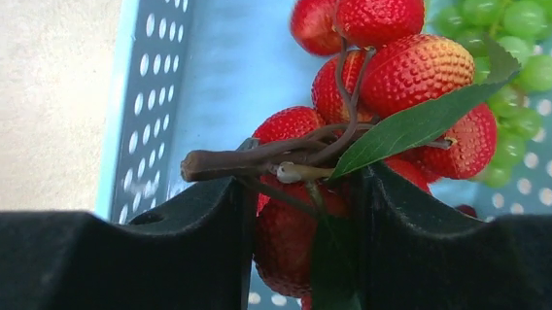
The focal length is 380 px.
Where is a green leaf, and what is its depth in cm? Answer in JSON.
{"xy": [335, 308], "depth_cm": 11.4}
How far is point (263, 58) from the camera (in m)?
0.21
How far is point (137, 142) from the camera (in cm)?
15.1
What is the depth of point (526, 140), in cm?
20.5
